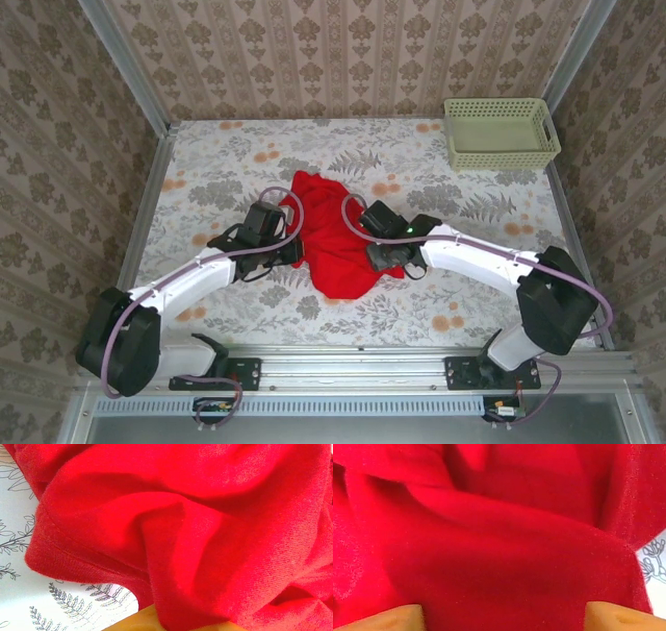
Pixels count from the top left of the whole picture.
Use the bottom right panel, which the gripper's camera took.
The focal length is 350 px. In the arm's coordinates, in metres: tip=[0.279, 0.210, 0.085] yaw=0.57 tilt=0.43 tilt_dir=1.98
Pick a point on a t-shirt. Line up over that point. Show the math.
T-shirt: at (499, 568)
Where the gripper would land: (504, 610)
Offset right in the picture ≈ -0.001 m
Offset up in the picture ≈ 0.011 m
Picture right, in the arm's axes = (cos(yaw), sin(yaw)) = (cos(0.57), sin(0.57)) = (0.842, 0.540)
Picture up, in the arm's axes = (-sin(yaw), cos(yaw)) = (-0.540, 0.842)
Move = offset right × picture right + offset up × picture up = -0.001 × (0.842, 0.540) + 0.011 × (-0.540, 0.842) = (-0.007, 0.009) m
Target = tip + move = (0.279, 0.210) + (-0.007, 0.009) = (0.272, 0.219) m
Length of the move = √((-0.007)² + 0.009²) = 0.011 m
Lined up before moving (within 0.02 m)? 0.011 < 0.02, so yes
